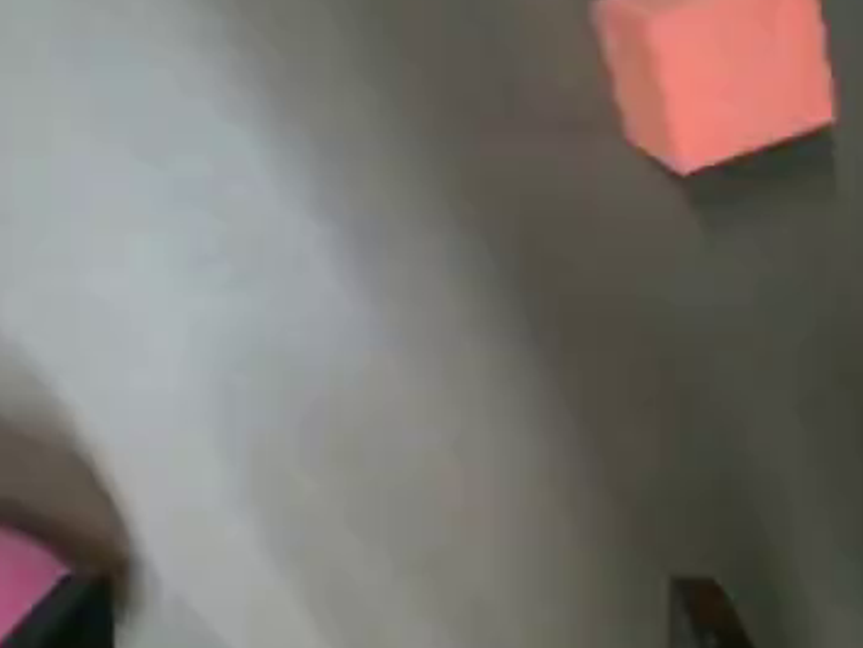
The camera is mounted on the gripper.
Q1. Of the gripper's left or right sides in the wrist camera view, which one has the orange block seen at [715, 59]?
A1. Right.

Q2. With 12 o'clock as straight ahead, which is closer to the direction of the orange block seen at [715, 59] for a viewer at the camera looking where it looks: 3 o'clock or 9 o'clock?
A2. 3 o'clock.

